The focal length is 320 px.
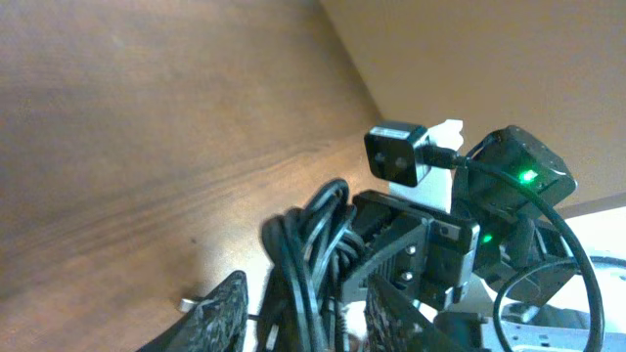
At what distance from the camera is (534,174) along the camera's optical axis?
9.74 inches

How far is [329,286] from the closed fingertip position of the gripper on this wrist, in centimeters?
9.2

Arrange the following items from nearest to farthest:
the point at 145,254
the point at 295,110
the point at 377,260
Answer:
1. the point at 377,260
2. the point at 145,254
3. the point at 295,110

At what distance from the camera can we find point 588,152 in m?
0.74

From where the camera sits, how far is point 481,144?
0.29 m

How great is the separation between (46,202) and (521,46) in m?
0.93

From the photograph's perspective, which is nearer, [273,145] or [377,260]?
[377,260]

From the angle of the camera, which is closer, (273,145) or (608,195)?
(273,145)

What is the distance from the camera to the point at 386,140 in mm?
228

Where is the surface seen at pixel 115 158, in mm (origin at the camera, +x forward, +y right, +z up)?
(322, -202, 18)

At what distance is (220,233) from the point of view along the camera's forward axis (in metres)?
0.38

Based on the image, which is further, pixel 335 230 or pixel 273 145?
pixel 273 145

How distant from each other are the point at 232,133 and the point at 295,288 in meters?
0.38

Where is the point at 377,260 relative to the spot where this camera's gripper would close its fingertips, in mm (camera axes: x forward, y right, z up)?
(111, 42, -21)

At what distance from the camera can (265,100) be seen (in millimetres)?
547

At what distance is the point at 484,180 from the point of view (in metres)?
0.27

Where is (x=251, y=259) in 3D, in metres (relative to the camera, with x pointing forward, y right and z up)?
(0.400, -0.078, -0.105)

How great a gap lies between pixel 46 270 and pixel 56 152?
4.14 inches

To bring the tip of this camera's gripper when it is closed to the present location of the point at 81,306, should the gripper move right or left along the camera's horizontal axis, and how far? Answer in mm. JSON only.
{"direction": "left", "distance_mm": 188}

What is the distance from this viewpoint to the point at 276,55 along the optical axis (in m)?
0.63

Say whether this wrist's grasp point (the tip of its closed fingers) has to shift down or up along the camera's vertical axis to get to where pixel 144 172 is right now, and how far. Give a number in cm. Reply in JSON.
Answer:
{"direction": "up", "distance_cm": 3.8}

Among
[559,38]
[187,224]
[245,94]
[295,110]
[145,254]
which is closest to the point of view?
[145,254]

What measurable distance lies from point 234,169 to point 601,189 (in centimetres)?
85.7

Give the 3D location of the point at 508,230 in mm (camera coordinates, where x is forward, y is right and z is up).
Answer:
(277, 171, -47)

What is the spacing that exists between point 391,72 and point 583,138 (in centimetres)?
49.1

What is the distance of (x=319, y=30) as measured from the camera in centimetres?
84.5

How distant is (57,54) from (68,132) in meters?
0.09
